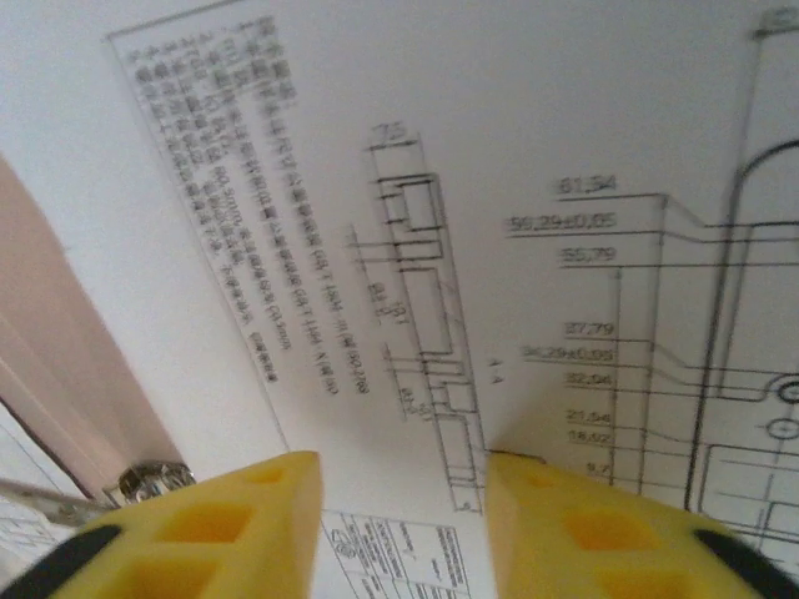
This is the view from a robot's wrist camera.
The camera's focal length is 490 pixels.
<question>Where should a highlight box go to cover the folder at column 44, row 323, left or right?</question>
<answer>left</answer>
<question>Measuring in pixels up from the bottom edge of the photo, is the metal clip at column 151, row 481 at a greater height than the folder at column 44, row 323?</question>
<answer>no</answer>
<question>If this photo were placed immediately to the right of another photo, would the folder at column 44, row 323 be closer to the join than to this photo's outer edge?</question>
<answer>yes</answer>
